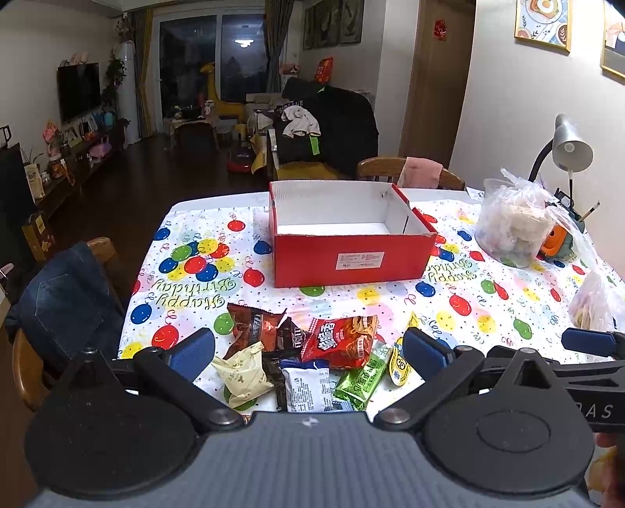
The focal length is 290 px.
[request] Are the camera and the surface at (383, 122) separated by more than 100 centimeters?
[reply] yes
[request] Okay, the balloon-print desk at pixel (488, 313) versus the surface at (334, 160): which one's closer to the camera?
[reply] The closer one is the balloon-print desk at pixel (488, 313).
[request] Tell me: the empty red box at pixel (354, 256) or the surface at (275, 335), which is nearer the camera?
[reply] The surface at (275, 335) sits closer.
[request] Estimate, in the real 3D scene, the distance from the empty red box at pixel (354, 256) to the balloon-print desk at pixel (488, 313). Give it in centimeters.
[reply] Looks like 28.2 centimeters.
